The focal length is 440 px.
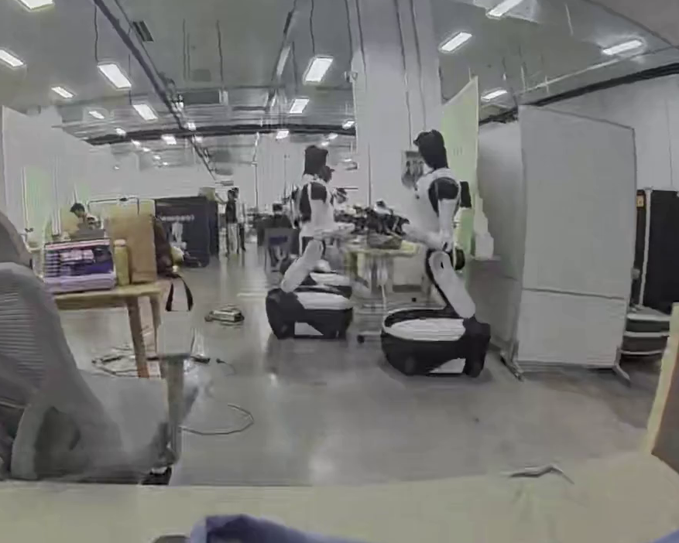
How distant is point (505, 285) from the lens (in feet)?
10.390

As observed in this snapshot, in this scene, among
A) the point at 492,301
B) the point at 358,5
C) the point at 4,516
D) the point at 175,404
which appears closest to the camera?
the point at 4,516

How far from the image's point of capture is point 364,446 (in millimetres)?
1873

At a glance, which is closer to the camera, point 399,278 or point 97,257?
point 97,257

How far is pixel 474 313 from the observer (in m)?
2.918

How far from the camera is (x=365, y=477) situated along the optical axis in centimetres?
163.0

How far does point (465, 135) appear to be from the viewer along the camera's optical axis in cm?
353.9

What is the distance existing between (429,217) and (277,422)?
5.067ft

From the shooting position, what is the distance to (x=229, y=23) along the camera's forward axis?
22.226ft

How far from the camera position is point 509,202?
3112mm

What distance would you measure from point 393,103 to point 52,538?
5.897 metres

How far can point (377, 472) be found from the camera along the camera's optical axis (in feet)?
5.509

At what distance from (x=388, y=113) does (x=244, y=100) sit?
3.162 m

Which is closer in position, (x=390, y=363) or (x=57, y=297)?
(x=57, y=297)

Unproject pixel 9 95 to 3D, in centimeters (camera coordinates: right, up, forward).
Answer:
(-515.7, 331.6, 567.2)

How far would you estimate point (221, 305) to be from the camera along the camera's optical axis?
178.77 inches

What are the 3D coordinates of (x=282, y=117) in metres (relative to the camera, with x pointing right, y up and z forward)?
(-0.843, 2.678, 7.462)

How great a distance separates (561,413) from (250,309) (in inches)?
120.67

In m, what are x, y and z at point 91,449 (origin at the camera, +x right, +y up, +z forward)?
(-0.500, -0.365, 0.752)

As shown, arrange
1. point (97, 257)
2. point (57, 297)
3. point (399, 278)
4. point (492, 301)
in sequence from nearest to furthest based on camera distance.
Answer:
point (57, 297) → point (97, 257) → point (492, 301) → point (399, 278)

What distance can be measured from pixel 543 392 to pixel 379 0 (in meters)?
5.198

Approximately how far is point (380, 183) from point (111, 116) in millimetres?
4837

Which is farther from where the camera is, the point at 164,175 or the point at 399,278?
the point at 164,175
